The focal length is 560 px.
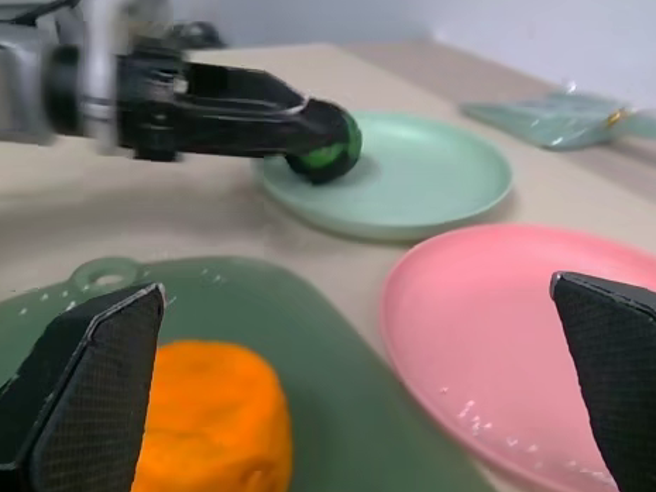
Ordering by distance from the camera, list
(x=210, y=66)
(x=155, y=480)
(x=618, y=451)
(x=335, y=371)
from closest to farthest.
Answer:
(x=618, y=451)
(x=155, y=480)
(x=335, y=371)
(x=210, y=66)

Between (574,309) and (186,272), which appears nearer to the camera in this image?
(574,309)

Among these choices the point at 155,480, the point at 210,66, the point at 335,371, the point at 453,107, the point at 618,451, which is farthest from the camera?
the point at 453,107

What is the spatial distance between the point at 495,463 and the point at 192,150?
212 millimetres

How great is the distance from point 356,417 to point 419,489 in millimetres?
41

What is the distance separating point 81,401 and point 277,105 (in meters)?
0.277

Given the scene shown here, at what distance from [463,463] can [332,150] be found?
23.2 centimetres

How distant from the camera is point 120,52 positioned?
0.280 metres

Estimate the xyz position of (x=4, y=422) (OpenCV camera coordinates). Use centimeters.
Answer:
(-3.5, 1.9, 5.8)

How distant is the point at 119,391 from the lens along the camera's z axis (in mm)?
76

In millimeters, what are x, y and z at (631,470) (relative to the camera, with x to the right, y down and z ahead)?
(43, 32, 78)

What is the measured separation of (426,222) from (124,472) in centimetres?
30.8

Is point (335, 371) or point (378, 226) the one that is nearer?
point (335, 371)

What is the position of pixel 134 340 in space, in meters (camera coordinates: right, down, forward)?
(-0.030, 0.015, 0.084)

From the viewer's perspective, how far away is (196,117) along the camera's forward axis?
11.30 inches

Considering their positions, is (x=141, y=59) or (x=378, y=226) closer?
(x=141, y=59)

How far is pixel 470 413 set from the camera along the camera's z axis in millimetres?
245

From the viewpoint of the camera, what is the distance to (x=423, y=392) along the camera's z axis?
0.253 metres

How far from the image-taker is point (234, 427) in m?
0.171

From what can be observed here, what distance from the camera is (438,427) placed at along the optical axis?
23.6cm

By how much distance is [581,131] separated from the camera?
554 mm

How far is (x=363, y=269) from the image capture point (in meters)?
0.340
